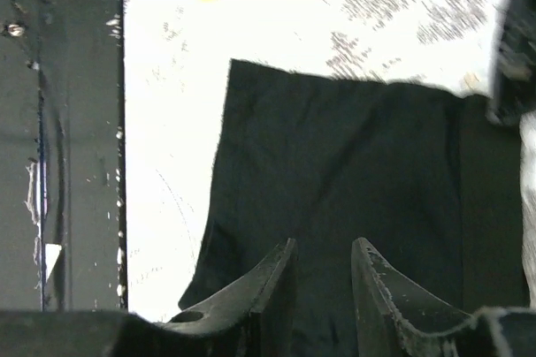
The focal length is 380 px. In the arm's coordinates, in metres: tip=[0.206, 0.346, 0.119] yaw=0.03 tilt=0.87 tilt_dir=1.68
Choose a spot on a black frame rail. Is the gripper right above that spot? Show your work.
Black frame rail: pixel (44, 29)
Going straight down, the gripper lands at: (341, 224)
Offset right in the picture ≈ -0.214 m
Offset up in the picture ≈ 0.142 m
Picture right, in the arm's axes = (cos(yaw), sin(yaw)) = (cos(0.03), sin(0.03)) = (1.000, 0.030)
Picture up, in the arm's axes = (-sin(yaw), cos(yaw)) = (-0.030, 1.000)
Move = offset right × picture right + offset up × picture up = -0.214 × (1.000, 0.030) + 0.142 × (-0.030, 1.000) = (-0.218, 0.136) m
New position = tip + move = (0.206, 0.346) + (-0.218, 0.136) = (-0.012, 0.482) m
Distance to move = √((-0.218)² + 0.136²) = 0.257 m
Lined up (within 0.02 m)? 0.257 ≥ 0.02, so no
